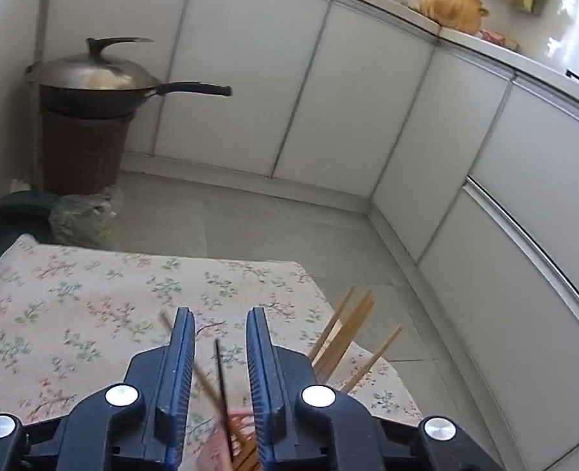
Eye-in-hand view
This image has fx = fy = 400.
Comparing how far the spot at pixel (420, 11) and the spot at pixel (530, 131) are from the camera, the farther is the spot at pixel (420, 11).
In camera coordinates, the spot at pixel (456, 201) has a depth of 106.5 cm.
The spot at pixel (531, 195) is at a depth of 81.7 cm.
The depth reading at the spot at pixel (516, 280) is 83.2 cm.
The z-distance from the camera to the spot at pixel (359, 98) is 122.7 cm.
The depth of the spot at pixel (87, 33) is 89.3 cm.
